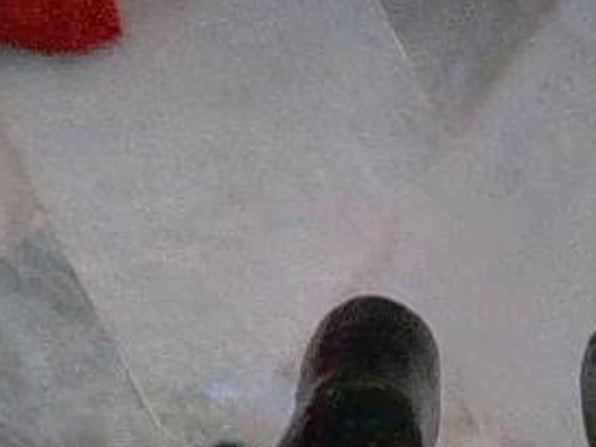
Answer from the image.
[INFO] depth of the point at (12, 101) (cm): 68
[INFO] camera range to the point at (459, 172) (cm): 65
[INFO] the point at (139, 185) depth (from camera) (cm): 66
